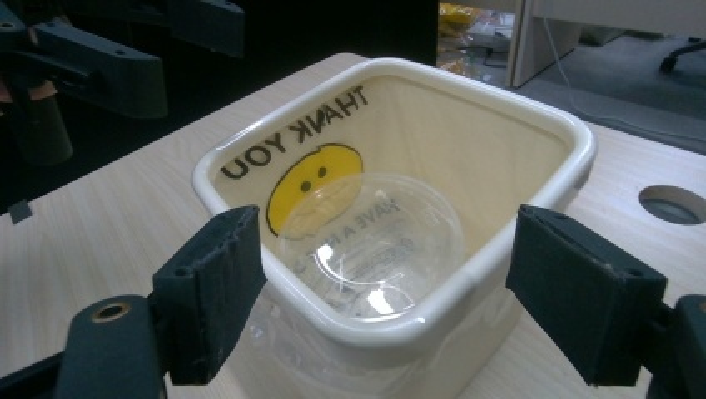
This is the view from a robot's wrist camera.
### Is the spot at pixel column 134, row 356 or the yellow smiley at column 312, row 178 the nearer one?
the spot at pixel column 134, row 356

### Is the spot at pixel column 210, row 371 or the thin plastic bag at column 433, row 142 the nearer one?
the spot at pixel column 210, row 371

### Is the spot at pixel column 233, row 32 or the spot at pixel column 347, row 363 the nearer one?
the spot at pixel column 347, row 363

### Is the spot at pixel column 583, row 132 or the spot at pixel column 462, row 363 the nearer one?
the spot at pixel column 583, row 132

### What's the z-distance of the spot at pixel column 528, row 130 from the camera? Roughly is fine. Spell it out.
eight inches

